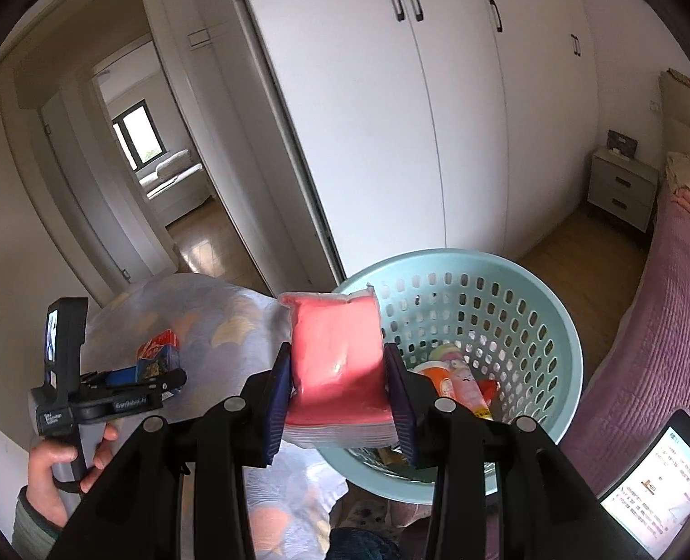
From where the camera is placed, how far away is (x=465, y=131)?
0.656 metres

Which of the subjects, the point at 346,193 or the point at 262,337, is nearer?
the point at 262,337

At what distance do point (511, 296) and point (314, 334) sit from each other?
0.266 metres

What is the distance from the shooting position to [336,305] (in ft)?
0.388

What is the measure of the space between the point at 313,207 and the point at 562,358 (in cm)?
55.1

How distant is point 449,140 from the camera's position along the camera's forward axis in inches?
25.49

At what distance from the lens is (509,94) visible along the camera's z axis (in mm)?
654

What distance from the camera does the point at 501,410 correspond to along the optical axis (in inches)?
12.24

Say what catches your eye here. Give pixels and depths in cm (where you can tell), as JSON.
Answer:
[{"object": "light blue basket", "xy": [545, 317], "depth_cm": 22.7}, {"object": "nightstand", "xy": [622, 189]}, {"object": "pink plastic packet", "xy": [336, 353], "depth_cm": 10.8}, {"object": "card box", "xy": [158, 353], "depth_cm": 25.8}, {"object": "laptop screen", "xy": [653, 489]}, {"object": "open doorway", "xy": [160, 171], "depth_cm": 358.5}]

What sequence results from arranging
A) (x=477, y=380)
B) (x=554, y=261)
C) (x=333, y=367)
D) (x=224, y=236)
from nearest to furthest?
(x=333, y=367), (x=477, y=380), (x=554, y=261), (x=224, y=236)

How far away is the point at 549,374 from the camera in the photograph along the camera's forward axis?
20.4 cm

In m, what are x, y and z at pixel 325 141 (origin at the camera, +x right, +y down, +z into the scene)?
(-0.037, -0.270, 0.494)

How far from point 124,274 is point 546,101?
3.101m

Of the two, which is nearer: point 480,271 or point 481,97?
point 480,271

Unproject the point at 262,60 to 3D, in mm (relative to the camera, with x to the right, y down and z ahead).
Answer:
(-149, -407, 380)

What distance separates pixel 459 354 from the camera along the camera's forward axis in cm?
35.8

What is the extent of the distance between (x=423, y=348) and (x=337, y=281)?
381mm

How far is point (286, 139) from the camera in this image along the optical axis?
0.498 metres
